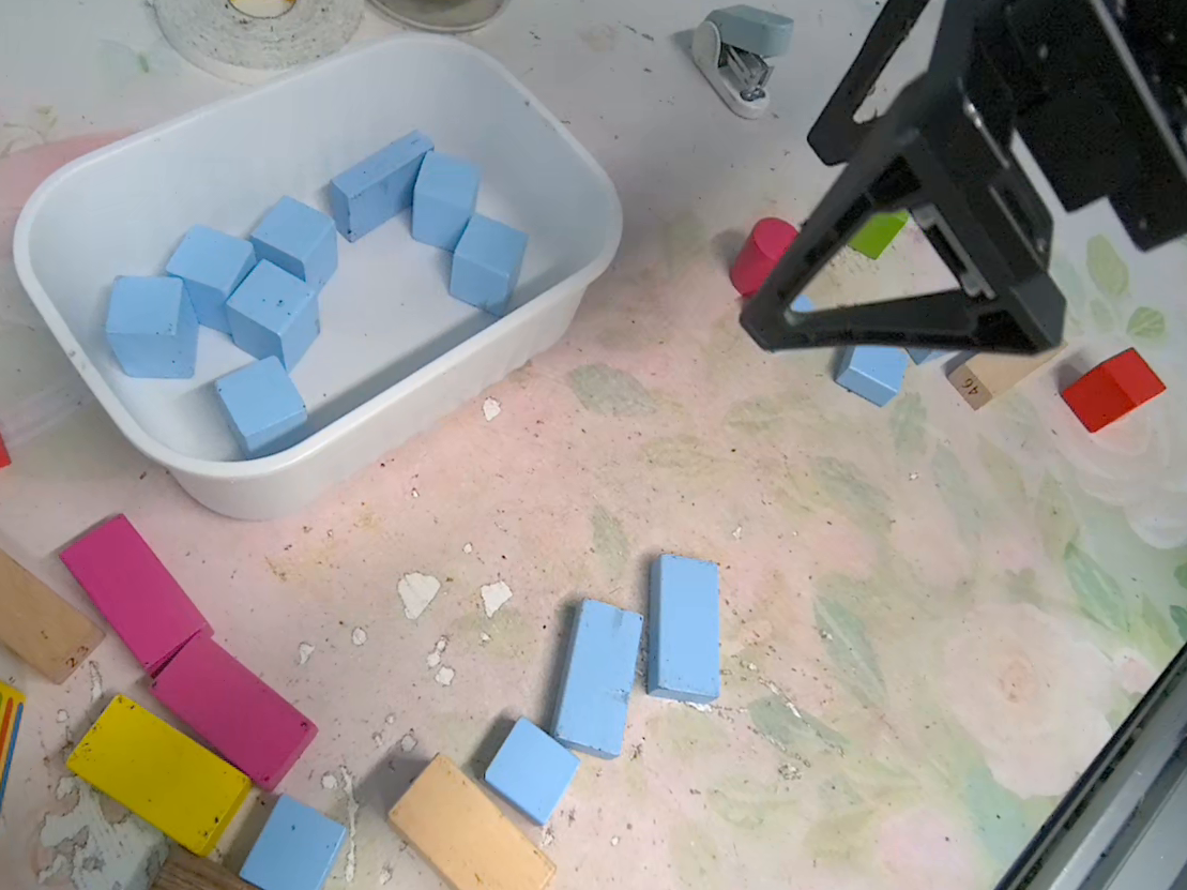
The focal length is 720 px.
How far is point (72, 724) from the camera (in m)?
0.280
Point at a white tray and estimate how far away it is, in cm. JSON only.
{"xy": [177, 167], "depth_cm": 31.6}
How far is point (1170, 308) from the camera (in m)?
0.484
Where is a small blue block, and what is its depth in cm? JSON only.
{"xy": [291, 859], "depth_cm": 26.1}
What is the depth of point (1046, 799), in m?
0.337
